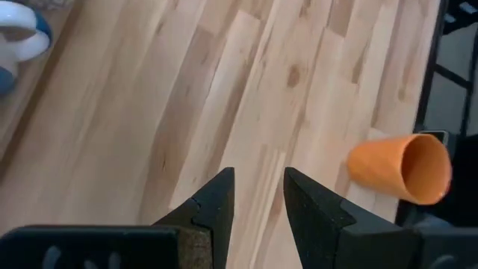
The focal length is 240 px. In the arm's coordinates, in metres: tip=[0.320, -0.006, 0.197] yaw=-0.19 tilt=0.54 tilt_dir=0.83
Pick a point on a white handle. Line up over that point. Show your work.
White handle: pixel (19, 16)
Spot straight below the gripper: (200, 168)
Error right in the image ≈ -0.135 m
Error up in the image ≈ 0.101 m
Image right, in the arm's axes = (cos(yaw), sin(yaw)) = (cos(-0.19), sin(-0.19)) = (0.982, -0.189)
Image up, in the arm's axes = (-sin(yaw), cos(yaw)) = (0.189, 0.982)
Move = error right × image right + error up × image up = -0.135 × (0.982, -0.189) + 0.101 × (0.189, 0.982) = (-0.113, 0.125) m
New position = tip + move = (0.320, -0.006) + (-0.113, 0.125) = (0.207, 0.119) m
Length of the move = √((-0.113)² + 0.125²) = 0.169 m
Lined up before moving (within 0.02 m)? 0.169 ≥ 0.02, so no
